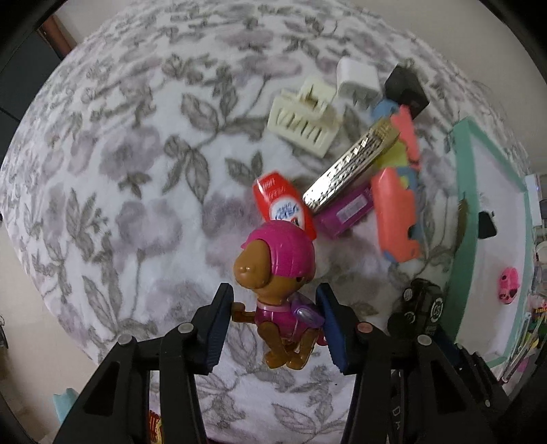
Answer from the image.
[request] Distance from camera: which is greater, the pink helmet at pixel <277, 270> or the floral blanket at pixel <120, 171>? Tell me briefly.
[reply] It would be the floral blanket.
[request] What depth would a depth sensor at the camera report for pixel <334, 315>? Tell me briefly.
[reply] It's roughly 8.5 centimetres from the lens.
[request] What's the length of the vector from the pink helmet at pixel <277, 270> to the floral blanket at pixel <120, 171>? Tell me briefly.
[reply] 16.2 centimetres or so.
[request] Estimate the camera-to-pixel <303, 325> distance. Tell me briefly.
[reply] It's roughly 9.5 centimetres from the lens.
